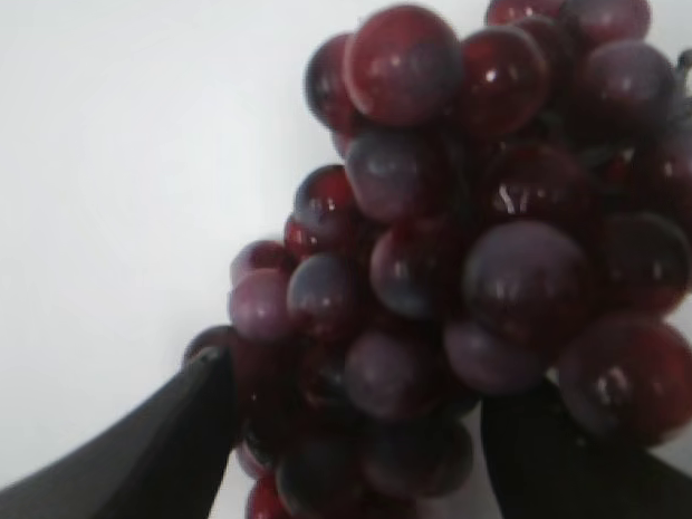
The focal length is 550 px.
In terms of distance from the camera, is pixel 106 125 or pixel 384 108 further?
pixel 106 125

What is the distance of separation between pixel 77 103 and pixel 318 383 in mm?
116

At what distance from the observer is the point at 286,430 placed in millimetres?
127

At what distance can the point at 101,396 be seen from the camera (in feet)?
0.580

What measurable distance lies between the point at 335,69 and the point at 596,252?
0.056 meters

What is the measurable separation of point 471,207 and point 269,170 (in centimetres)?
7.8

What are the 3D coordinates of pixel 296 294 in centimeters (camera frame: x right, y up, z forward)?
(-1.0, -0.7, 11.4)

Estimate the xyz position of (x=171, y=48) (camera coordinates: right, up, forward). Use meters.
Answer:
(-0.051, 0.062, 0.160)

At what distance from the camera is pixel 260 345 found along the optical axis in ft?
0.424

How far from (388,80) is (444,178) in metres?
0.019

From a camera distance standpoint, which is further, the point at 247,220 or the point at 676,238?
the point at 247,220

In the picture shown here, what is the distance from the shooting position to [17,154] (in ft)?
0.562

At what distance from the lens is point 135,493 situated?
2.80 inches

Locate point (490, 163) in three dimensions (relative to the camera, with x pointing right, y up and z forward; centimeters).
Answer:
(2.6, 1.7, 9.8)

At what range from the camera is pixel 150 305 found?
17.0cm

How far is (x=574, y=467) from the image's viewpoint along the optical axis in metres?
0.078

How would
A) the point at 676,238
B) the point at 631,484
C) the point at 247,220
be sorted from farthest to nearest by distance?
the point at 247,220
the point at 676,238
the point at 631,484

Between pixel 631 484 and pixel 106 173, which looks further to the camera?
pixel 106 173

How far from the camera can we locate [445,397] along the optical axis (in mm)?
107

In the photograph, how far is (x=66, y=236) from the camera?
17.2 centimetres

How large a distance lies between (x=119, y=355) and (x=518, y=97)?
141 mm

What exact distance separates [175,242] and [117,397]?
0.175 feet

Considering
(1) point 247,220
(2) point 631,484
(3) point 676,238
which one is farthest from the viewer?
(1) point 247,220
